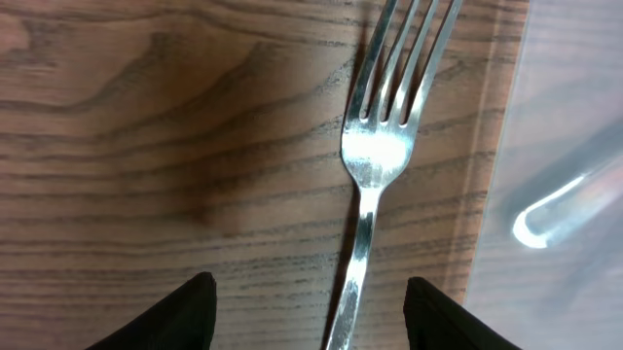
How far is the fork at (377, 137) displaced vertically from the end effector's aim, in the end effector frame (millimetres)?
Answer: Up 37 mm.
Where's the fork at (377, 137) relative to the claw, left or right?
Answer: Right.
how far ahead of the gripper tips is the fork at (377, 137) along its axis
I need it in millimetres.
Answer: About 31 mm.
